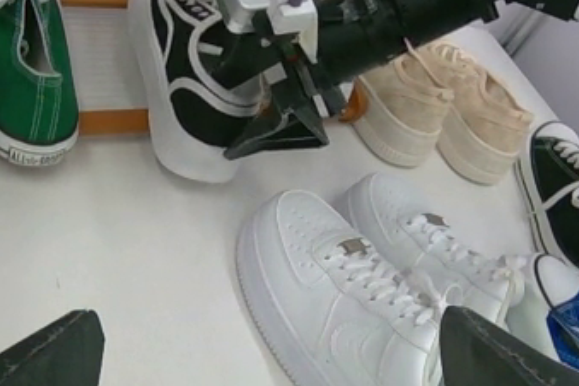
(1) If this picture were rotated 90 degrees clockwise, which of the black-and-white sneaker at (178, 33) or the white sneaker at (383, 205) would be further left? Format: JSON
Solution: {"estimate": "the white sneaker"}
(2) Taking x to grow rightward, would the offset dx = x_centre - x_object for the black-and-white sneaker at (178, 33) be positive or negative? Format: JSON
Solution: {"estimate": "positive"}
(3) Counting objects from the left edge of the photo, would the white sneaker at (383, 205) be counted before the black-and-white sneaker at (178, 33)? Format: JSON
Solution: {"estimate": "no"}
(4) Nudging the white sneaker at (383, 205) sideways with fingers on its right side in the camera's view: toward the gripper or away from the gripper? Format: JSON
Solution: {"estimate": "toward the gripper"}
